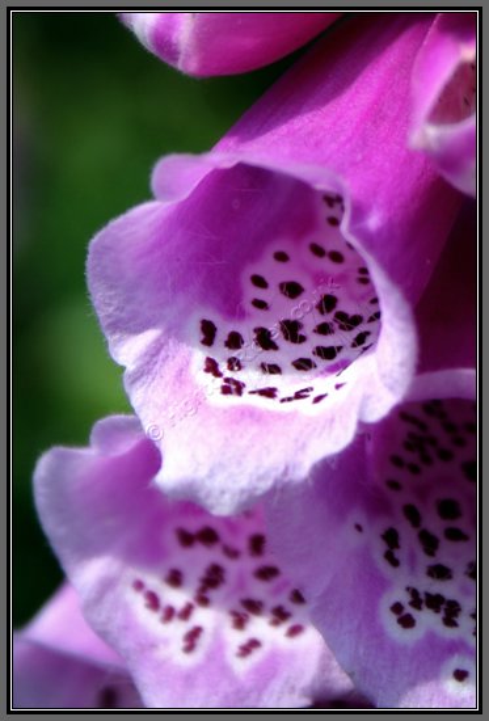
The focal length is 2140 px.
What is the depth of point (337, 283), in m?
0.17
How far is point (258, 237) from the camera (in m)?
0.17
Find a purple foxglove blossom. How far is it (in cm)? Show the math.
Position in the image: (281, 273)
Opposite edges: (178, 497), (403, 13)
Size in pixels = sqrt((403 - 178)**2 + (497 - 13)**2) = 534 px
Actual size ~ 4.2 cm
Depth = focal length * actual size / size in pixels = 2140 * 4.2 / 534 = 16.8 cm
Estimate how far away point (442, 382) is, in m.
0.16
